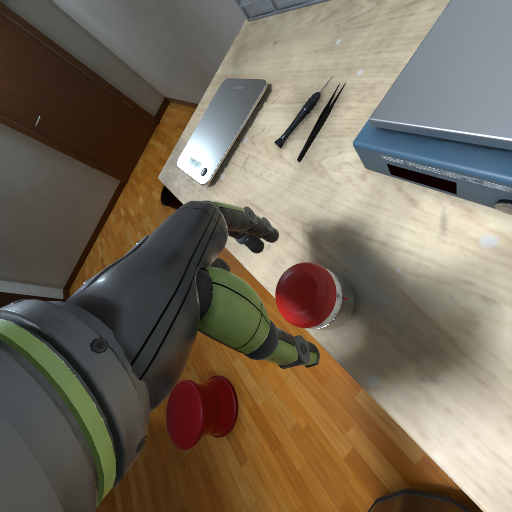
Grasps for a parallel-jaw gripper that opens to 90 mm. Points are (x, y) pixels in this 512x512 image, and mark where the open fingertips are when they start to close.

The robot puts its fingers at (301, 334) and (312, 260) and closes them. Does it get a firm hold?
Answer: Yes

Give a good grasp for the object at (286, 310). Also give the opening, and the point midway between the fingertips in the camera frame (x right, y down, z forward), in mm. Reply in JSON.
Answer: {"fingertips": [[302, 338], [327, 258]], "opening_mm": 84, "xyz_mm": [59, 42, 239]}

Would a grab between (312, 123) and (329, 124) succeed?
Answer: Yes

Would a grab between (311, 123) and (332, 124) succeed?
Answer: Yes

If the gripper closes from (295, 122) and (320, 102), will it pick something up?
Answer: No

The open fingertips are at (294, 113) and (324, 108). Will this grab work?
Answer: Yes

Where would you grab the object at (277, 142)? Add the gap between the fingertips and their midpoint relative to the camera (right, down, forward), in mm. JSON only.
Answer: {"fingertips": [[295, 114], [310, 123]], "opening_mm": 42, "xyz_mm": [70, -206, 362]}

